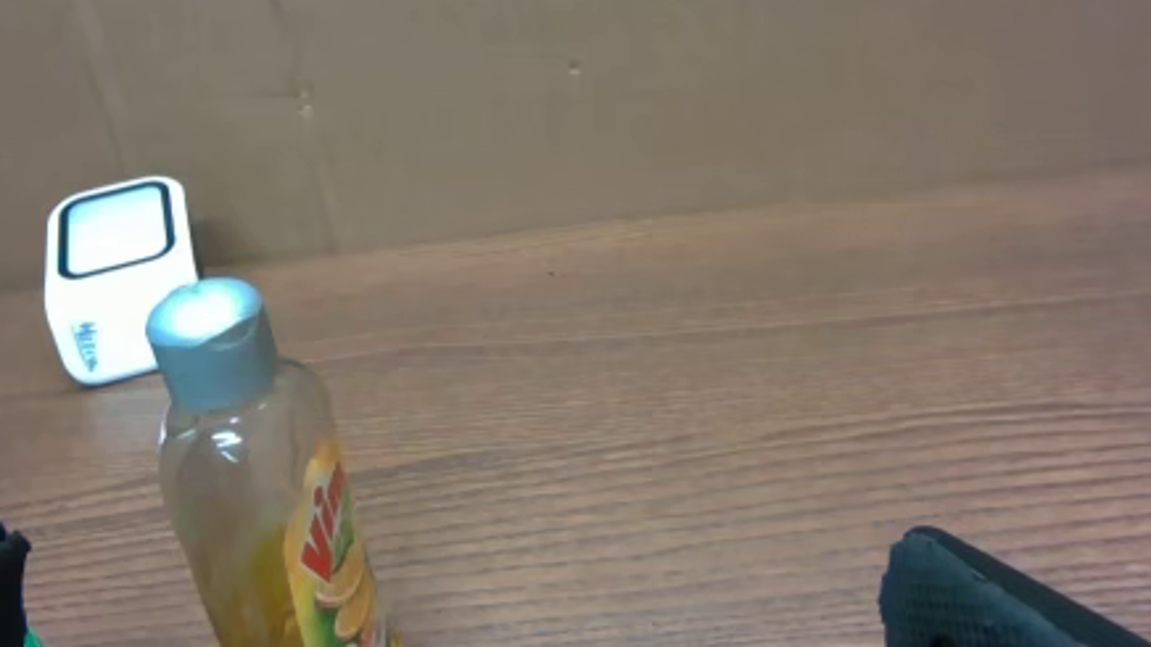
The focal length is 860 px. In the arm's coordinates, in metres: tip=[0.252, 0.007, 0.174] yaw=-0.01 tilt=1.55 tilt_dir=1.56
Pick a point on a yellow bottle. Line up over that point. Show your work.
Yellow bottle: at (252, 452)
Spot straight below the gripper: below the image
Error right in the image ≈ -0.070 m
Error up in the image ≈ 0.111 m
Image right, in the arm's axes = (cos(yaw), sin(yaw)) = (cos(-0.01), sin(-0.01)) = (1.000, -0.010)
Image up, in the arm's axes = (-sin(yaw), cos(yaw)) = (0.010, 1.000)
Move = error right · image right + error up · image up = -0.070 · (1.000, -0.010) + 0.111 · (0.010, 1.000) = (-0.069, 0.112) m
Goal = tip + move = (0.252, 0.007) + (-0.069, 0.112) = (0.183, 0.119) m
Length of the move = √((-0.069)² + 0.112²) = 0.132 m
Lined up before the move (within 0.02 m)? 0.132 ≥ 0.02, so no
